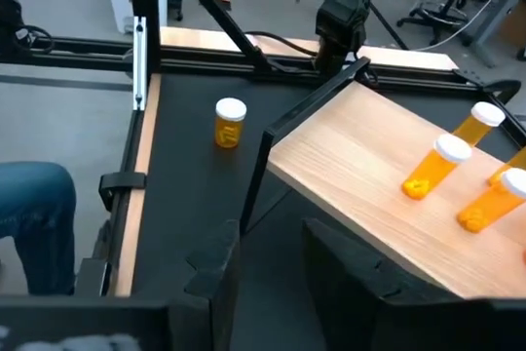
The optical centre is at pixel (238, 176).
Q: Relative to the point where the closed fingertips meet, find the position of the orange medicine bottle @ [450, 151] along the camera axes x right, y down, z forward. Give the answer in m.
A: (0.159, -0.039, 0.142)
